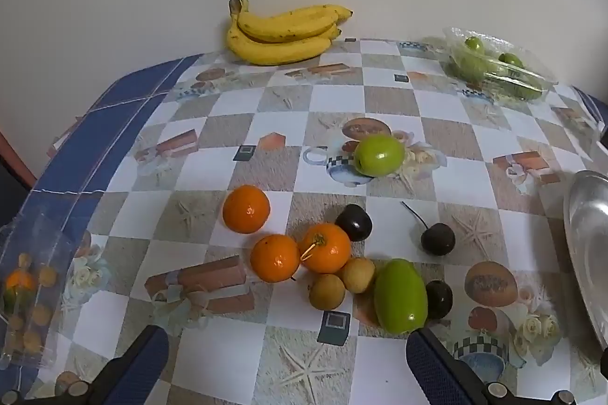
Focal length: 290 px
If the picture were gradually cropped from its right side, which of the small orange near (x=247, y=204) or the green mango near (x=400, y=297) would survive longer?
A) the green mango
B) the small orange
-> B
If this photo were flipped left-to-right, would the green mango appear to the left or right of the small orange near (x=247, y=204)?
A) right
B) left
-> B
